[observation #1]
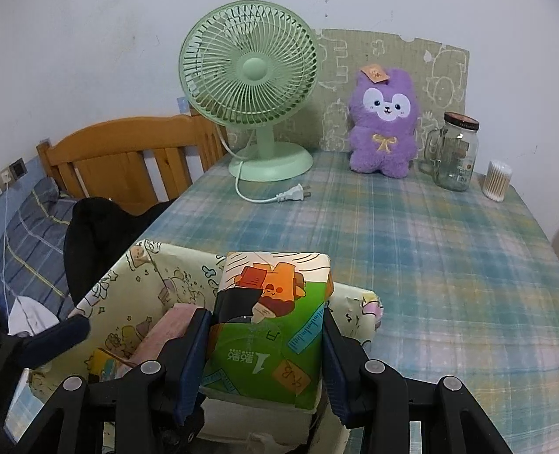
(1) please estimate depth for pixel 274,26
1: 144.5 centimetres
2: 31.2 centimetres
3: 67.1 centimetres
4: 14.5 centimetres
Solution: 2
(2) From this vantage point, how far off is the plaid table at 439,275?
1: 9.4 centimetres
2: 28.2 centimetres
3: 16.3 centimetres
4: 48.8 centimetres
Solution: 2
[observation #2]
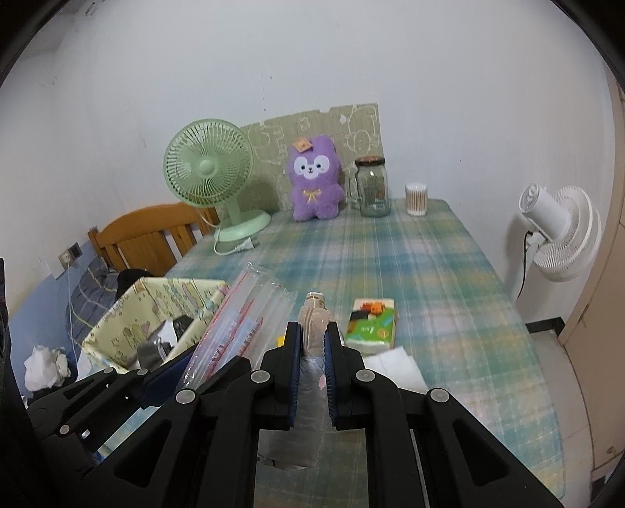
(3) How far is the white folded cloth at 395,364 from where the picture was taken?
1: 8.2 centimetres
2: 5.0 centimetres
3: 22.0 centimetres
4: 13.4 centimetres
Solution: 3
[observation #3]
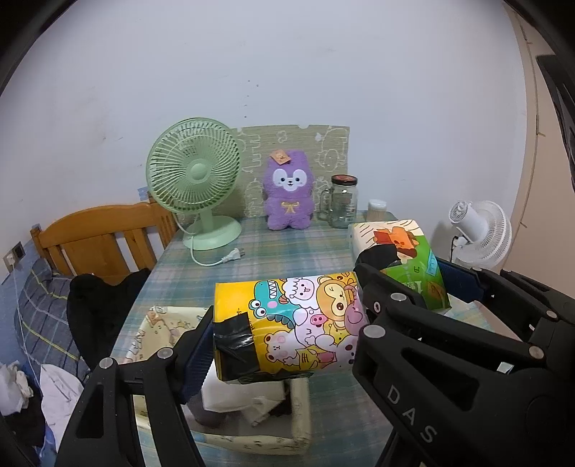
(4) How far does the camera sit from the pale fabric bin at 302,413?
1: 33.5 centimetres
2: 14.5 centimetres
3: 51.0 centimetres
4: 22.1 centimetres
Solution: 2
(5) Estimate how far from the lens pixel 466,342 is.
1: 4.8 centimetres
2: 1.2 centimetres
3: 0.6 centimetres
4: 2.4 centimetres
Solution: 1
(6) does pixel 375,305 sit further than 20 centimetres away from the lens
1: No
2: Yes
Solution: 1
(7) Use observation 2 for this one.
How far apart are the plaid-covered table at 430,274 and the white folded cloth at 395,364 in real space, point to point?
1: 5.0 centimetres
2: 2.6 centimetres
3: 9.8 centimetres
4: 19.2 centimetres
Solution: 4
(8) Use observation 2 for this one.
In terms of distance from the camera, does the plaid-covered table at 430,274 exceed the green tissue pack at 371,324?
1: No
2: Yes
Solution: 2
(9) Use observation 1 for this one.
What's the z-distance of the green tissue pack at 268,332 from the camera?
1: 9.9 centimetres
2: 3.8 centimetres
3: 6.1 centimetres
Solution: 1
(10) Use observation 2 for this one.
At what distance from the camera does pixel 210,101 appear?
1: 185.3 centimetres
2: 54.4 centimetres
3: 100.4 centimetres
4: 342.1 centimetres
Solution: 2
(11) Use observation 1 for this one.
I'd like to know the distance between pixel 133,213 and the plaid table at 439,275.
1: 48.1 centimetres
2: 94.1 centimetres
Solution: 2
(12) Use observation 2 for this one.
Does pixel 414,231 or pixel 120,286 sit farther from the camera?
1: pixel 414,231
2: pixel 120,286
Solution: 2
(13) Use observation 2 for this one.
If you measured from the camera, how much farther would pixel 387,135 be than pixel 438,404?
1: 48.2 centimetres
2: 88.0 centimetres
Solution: 1
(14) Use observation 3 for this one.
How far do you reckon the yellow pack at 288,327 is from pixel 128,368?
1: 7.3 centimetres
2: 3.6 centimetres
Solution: 1
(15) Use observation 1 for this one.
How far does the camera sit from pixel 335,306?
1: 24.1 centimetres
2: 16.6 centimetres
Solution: 2
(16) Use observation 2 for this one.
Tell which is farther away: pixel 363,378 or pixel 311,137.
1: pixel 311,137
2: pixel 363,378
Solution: 1
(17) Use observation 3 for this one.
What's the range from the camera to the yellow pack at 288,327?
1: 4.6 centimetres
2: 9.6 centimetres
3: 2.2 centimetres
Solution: 2
